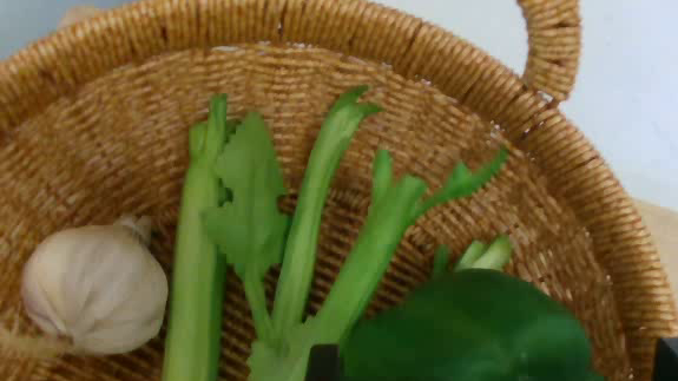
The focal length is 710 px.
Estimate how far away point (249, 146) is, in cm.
26.9
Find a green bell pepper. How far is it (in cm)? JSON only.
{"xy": [484, 369], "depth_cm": 21.3}
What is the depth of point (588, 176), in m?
0.247
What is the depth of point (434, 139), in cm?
27.4
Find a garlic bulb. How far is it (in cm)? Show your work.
Location: (94, 289)
Opposite edges: (81, 227), (108, 354)
Span in the image = √((108 - 81)² + (354 - 227)²) = 130 px
Actual span ≈ 4.2 cm
Distance from the camera = focal length × actual span / span in the image = 710 × 4.2 / 130 = 22.9 cm
